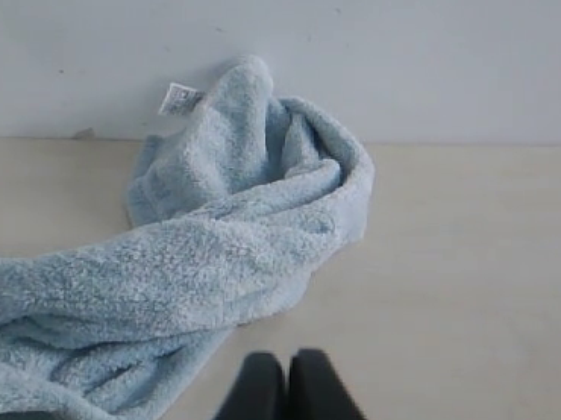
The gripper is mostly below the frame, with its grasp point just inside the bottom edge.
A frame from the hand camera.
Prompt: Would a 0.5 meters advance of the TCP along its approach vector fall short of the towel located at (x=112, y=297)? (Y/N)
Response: N.

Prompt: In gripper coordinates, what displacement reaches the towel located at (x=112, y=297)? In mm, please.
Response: Move the gripper 85 millimeters to the left, 99 millimeters down and 229 millimeters forward.

